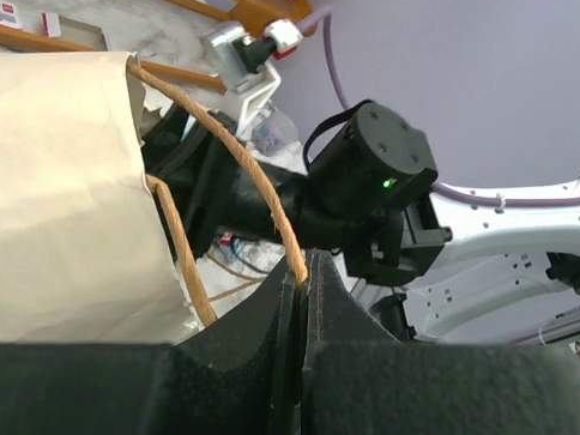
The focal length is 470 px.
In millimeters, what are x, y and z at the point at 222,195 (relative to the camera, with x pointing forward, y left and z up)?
(289, 41, 13)

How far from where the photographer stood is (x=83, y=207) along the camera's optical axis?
0.458ft

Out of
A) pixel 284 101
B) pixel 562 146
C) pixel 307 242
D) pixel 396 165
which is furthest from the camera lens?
pixel 284 101

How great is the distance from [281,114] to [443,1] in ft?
1.05

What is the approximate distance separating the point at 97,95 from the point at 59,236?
1.78 inches

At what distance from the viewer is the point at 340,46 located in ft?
2.72

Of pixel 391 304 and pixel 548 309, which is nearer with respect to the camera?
pixel 391 304

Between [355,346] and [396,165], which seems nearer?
[355,346]

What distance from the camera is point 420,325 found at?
0.59 meters

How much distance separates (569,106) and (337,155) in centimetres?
57.4

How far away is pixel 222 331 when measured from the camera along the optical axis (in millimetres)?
84

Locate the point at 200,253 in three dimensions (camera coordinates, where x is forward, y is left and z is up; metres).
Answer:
(0.303, 0.056, -0.022)

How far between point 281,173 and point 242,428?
0.921 feet

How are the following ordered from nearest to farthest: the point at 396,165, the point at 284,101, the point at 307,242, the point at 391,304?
1. the point at 396,165
2. the point at 307,242
3. the point at 391,304
4. the point at 284,101

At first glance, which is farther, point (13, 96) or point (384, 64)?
point (384, 64)

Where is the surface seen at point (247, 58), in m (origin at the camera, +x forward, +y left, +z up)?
(0.293, 0.026, 0.100)

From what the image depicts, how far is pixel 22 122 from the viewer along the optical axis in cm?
13.8

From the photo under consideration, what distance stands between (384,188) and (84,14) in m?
0.55

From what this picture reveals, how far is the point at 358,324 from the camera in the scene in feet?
0.28

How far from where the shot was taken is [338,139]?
0.980 ft

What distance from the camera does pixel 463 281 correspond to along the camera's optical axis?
1.808ft

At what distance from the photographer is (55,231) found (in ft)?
0.44

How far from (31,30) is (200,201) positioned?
1.398 ft
